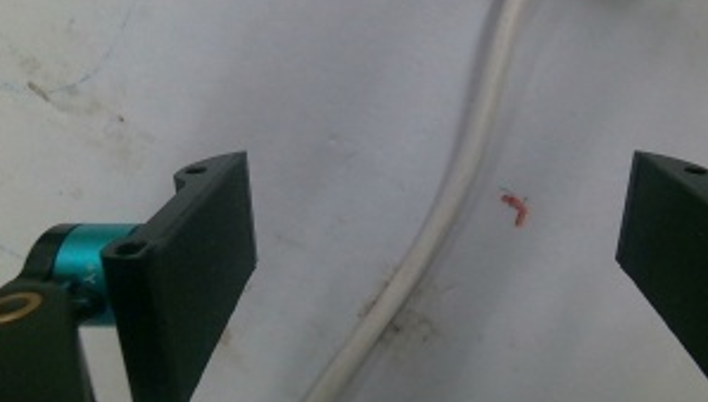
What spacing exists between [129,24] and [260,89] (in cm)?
5.3

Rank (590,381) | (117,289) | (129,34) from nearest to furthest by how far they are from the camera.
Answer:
(117,289) < (590,381) < (129,34)

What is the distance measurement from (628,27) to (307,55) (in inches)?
4.22

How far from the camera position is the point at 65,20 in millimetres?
189

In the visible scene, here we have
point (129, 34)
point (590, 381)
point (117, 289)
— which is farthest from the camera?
point (129, 34)

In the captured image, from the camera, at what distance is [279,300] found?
0.177 m

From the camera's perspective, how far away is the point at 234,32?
180 millimetres

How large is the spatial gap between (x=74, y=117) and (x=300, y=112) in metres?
0.081

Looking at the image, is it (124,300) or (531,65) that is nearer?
(124,300)

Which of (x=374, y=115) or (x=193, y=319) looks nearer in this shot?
(x=193, y=319)

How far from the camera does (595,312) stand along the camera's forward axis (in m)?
0.162

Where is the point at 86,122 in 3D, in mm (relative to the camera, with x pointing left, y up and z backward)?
(94, 28, -188)

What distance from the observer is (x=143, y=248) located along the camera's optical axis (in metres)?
0.075

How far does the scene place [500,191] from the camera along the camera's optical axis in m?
0.167

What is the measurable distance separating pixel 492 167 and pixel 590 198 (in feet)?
0.108

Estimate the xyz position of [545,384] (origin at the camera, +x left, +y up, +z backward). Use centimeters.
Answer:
(-6.2, -5.9, -16.5)

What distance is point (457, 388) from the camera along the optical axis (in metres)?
0.169

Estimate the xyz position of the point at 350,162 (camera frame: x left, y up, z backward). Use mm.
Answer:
(1, 13, -174)

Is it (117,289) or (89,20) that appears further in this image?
(89,20)

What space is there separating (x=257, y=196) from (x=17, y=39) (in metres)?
0.106

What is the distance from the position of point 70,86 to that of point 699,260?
0.648 feet

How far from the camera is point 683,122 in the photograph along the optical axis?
0.519 feet

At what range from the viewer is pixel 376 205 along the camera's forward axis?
17.2 cm
